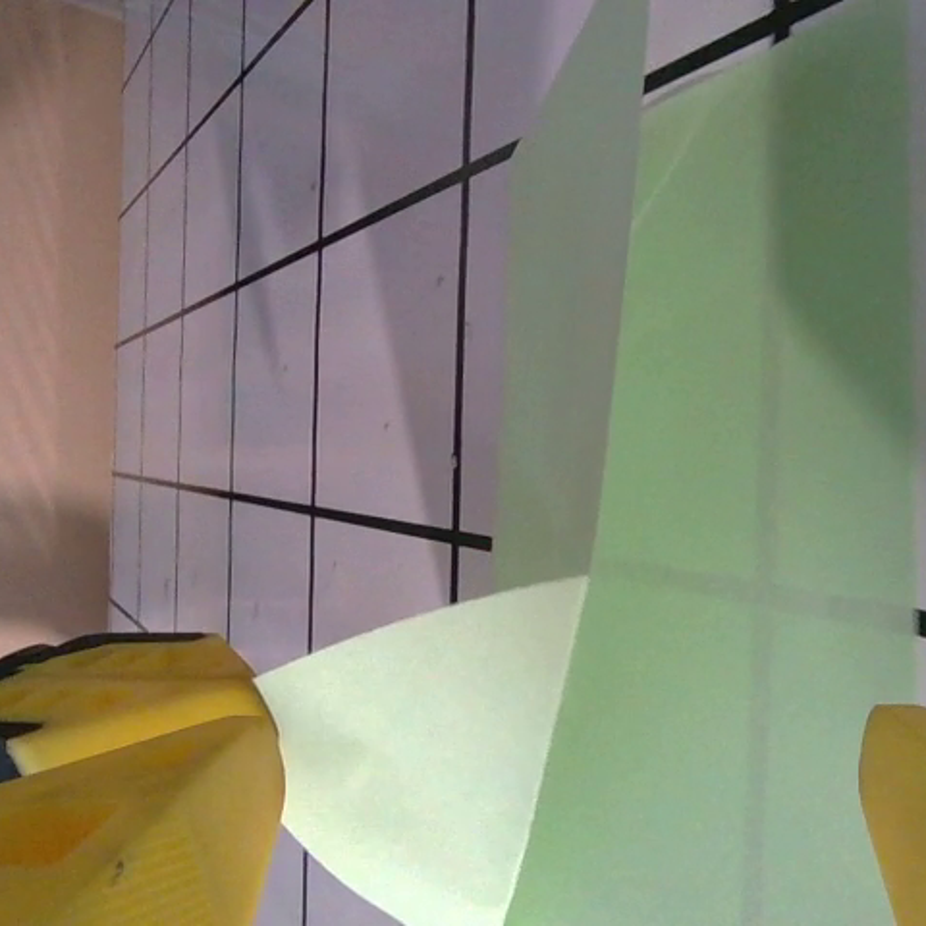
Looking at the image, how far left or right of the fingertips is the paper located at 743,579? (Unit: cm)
Right 3.3 cm.
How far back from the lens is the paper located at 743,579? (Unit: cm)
13.6 cm.
